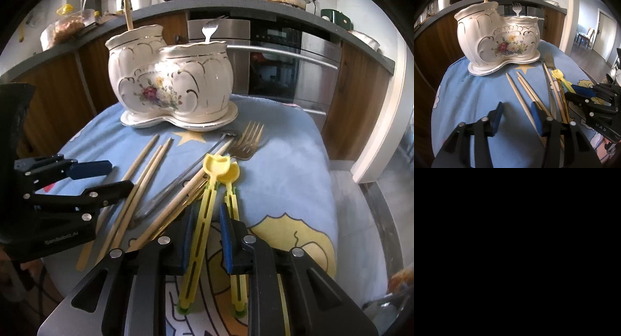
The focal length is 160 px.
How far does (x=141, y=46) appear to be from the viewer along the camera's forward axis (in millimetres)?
135

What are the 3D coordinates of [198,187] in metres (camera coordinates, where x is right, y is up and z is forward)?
(-0.008, -0.016, 0.148)

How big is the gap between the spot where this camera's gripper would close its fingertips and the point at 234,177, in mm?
43

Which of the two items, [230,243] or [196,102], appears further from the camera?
[196,102]

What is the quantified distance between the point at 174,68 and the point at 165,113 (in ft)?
0.242

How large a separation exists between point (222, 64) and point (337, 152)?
913 mm

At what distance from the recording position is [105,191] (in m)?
0.116

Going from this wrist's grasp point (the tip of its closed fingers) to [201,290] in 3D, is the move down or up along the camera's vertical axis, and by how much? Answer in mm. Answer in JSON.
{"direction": "down", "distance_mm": 46}

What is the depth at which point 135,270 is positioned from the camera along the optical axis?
0.061 m

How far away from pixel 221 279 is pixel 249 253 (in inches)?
1.60

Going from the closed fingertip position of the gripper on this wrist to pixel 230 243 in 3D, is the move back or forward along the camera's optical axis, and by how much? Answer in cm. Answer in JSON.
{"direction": "back", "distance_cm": 5.2}

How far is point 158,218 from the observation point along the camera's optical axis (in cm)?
12.5

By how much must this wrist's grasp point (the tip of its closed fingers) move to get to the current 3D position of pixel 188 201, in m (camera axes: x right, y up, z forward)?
(-0.018, 0.010, 0.009)

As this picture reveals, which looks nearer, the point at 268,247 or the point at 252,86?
the point at 268,247

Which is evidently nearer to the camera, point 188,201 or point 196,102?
point 188,201

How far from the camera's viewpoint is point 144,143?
0.203m

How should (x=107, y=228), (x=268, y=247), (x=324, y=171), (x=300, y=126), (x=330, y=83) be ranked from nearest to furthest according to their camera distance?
1. (x=268, y=247)
2. (x=107, y=228)
3. (x=324, y=171)
4. (x=300, y=126)
5. (x=330, y=83)

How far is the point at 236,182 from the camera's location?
0.496 ft

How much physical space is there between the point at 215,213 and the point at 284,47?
584 mm

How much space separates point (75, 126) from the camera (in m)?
0.468

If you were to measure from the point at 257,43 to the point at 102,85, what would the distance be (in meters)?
0.616

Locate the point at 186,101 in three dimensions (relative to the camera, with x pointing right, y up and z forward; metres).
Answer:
(-0.023, 0.077, 0.163)

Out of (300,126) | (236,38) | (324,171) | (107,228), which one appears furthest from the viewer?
(236,38)

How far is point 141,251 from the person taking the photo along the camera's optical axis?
0.224 ft

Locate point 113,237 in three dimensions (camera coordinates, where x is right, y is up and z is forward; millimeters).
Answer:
(-82, -59, 113)

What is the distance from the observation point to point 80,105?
0.471 meters

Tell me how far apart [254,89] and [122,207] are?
0.568m
